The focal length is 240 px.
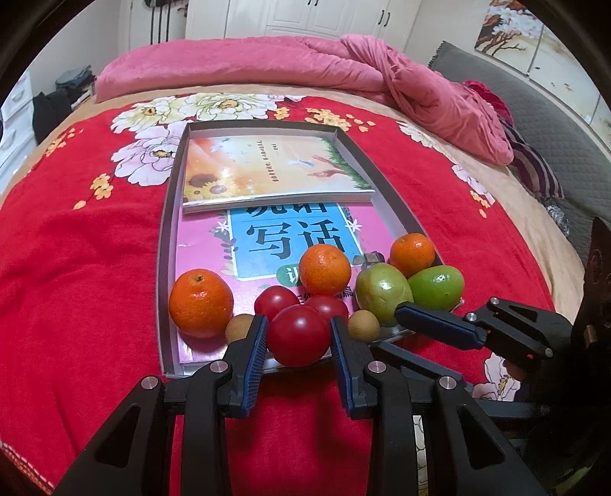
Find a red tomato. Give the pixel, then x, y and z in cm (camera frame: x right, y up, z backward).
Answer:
[298, 336], at (-0.1, -3.4, -10.3)

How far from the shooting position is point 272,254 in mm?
189

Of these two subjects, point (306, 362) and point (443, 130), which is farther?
point (443, 130)

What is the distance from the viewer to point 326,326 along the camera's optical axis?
0.366 feet

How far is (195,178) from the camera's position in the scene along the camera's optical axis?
0.21m

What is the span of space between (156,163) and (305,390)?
282 mm

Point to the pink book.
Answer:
(198, 263)

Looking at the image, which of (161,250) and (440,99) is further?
(440,99)

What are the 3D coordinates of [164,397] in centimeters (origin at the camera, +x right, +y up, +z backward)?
(-4.6, -4.6, -6.0)

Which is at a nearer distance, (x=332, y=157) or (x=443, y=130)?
(x=332, y=157)

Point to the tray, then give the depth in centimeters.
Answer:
(168, 229), 15.9 centimeters

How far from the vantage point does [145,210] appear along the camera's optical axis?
0.599 ft

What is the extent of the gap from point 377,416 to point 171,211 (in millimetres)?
196

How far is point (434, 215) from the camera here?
275 millimetres

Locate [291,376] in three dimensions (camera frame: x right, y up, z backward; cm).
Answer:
(-0.6, -7.5, -14.1)

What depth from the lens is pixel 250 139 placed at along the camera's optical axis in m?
0.28

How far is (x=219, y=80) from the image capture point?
1.505 feet

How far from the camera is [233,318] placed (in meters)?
0.13

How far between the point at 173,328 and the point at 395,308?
0.463 feet
